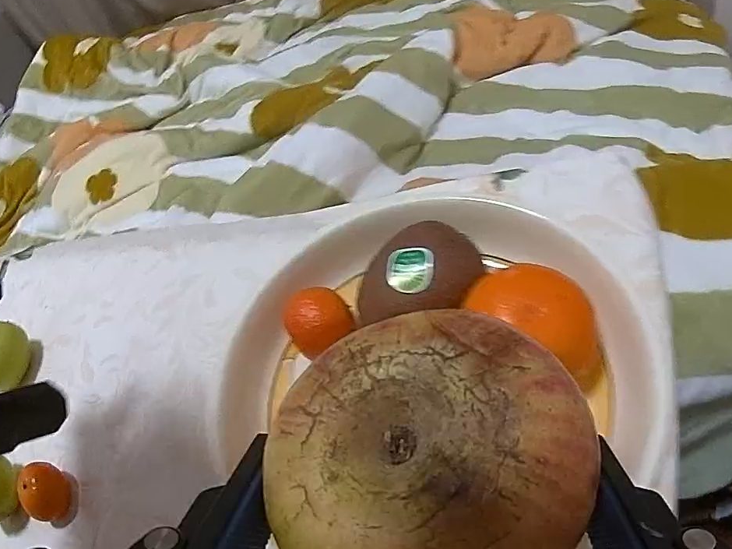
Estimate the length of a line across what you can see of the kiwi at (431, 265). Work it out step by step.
Real size ≈ 5.4 cm
Opposite edges: (363, 279), (480, 256)
Apparent size = √((480 - 363)² + (279 - 256)²) = 119 px
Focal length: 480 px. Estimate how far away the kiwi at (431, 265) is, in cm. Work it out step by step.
Depth = focal length · real size / apparent size = 480 · 5.4 / 119 = 21.8 cm
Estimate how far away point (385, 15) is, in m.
0.816
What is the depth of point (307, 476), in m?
0.082
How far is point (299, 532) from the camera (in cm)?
7.8
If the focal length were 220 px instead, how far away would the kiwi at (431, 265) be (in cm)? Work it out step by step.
Depth = focal length · real size / apparent size = 220 · 5.4 / 119 = 10.0 cm
